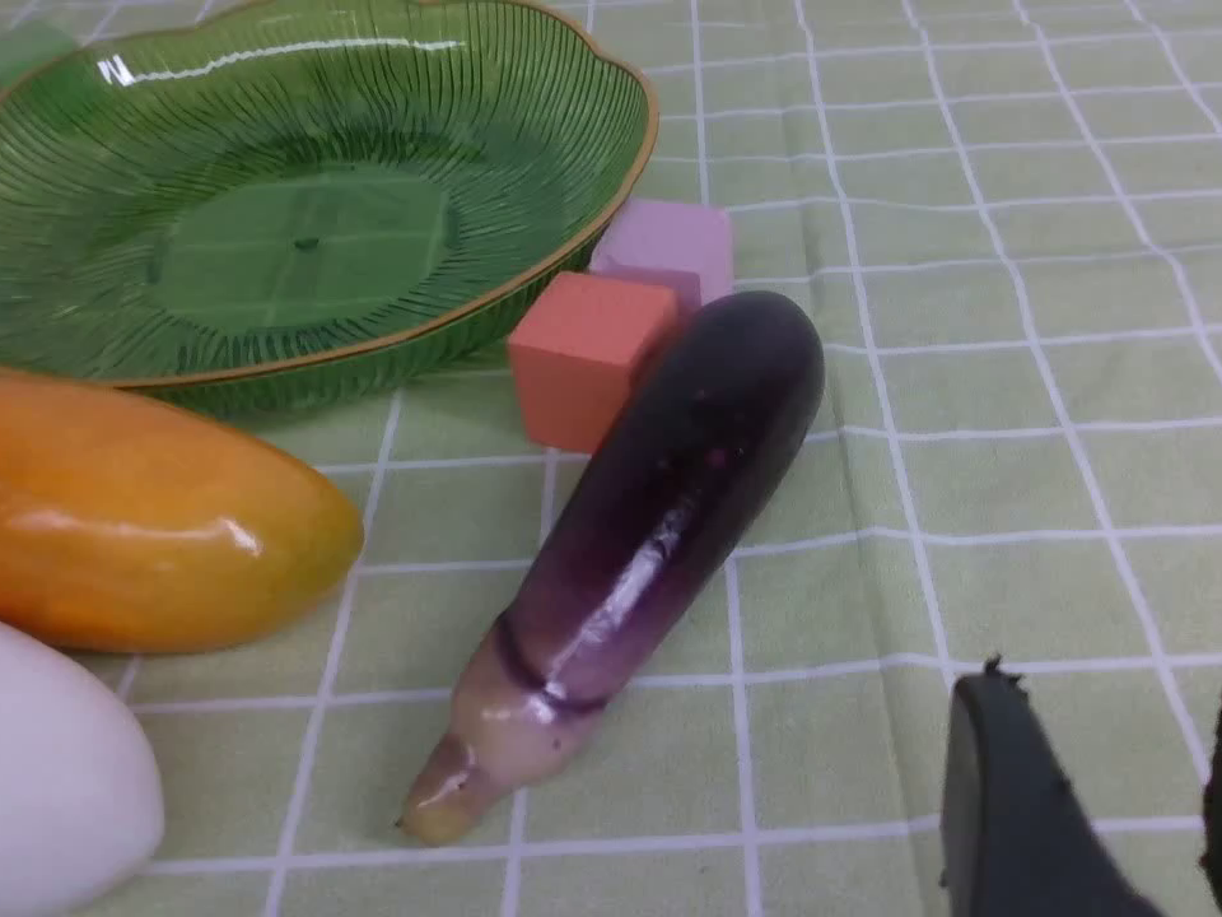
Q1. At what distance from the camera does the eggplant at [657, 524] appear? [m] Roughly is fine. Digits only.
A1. 0.26

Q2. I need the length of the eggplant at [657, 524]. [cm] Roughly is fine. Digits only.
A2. 16

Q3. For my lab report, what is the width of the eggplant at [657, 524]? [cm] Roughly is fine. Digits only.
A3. 4

